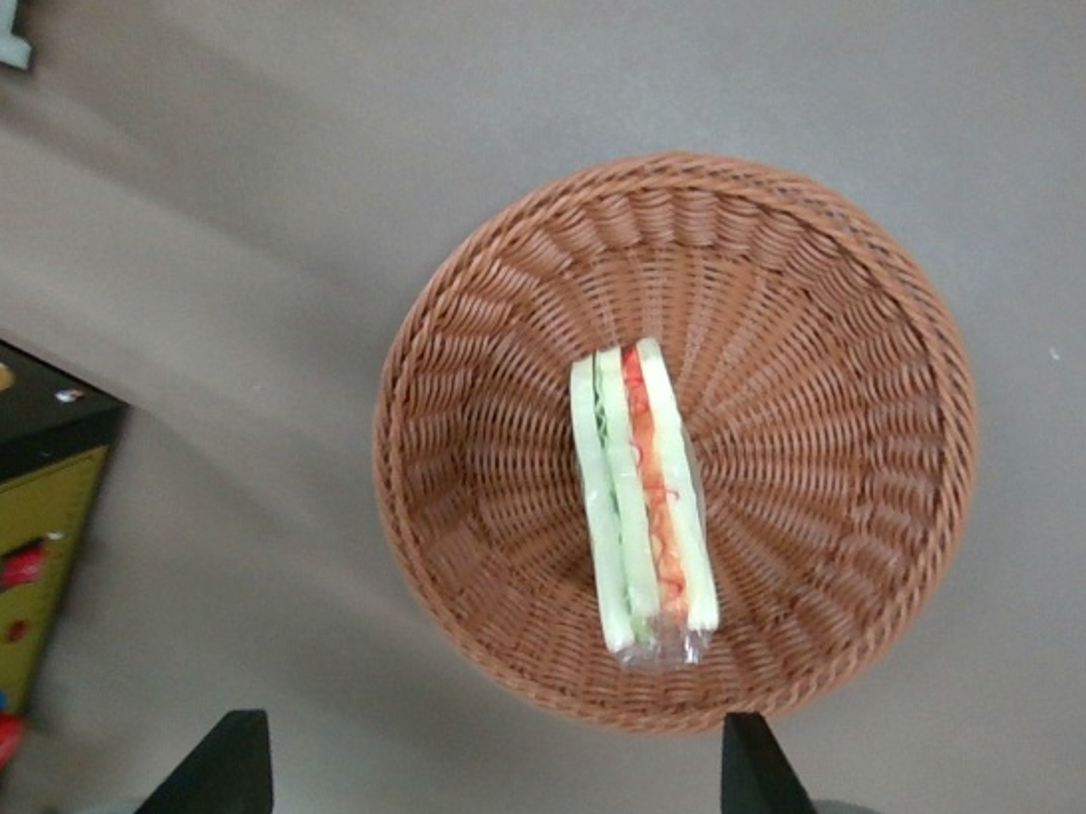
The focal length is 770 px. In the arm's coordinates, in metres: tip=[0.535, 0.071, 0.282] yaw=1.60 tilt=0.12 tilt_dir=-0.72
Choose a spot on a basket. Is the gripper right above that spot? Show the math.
Basket: pixel (808, 341)
Where the gripper would land: (573, 450)
Error right in the image ≈ 0.121 m
Error up in the image ≈ 0.058 m
Image right, in the arm's axes = (cos(yaw), sin(yaw)) = (cos(1.60), sin(1.60)) = (-0.029, 1.000)
Image up, in the arm's axes = (-sin(yaw), cos(yaw)) = (-1.000, -0.029)
Move = error right · image right + error up · image up = 0.121 · (-0.029, 1.000) + 0.058 · (-1.000, -0.029) = (-0.062, 0.119) m
Target = tip + move = (0.535, 0.071) + (-0.062, 0.119) = (0.473, 0.190) m
Distance to move = √((-0.062)² + 0.119²) = 0.134 m
Lined up (within 0.02 m)? 0.134 ≥ 0.02, so no
